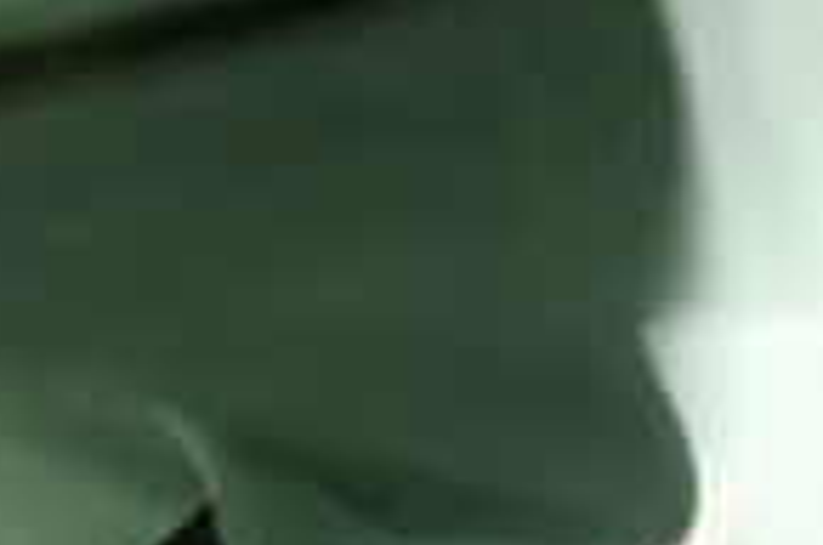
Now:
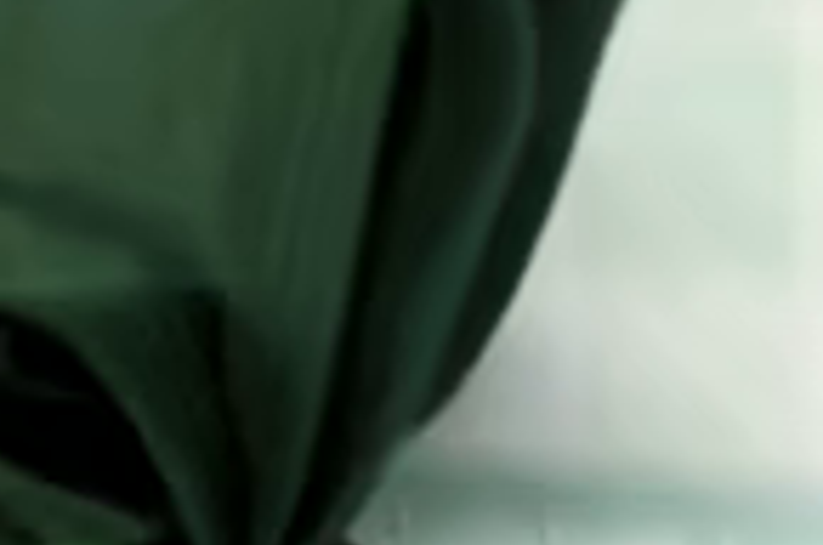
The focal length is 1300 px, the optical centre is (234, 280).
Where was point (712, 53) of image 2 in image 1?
out of view
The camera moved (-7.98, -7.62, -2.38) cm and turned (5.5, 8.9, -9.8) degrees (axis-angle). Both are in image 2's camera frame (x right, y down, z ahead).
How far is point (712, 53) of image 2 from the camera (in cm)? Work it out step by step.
In image 1: out of view, so can't triangulate
Estimated depth ≈ 21.7 cm
